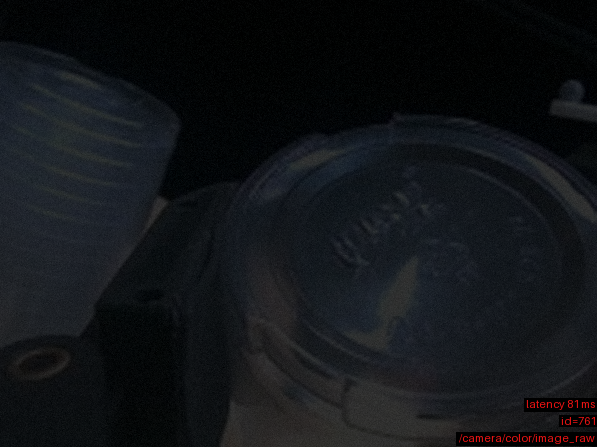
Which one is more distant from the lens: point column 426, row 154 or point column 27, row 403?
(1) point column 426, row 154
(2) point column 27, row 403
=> 1
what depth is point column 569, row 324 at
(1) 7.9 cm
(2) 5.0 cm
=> 1
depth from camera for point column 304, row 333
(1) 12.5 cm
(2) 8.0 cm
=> 2
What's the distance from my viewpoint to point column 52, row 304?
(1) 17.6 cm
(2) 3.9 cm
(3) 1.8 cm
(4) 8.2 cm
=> 1
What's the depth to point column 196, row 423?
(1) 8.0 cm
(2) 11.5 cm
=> 1
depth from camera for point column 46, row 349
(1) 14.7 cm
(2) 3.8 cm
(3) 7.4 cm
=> 3
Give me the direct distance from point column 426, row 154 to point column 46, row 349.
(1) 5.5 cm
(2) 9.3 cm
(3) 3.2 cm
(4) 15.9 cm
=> 1
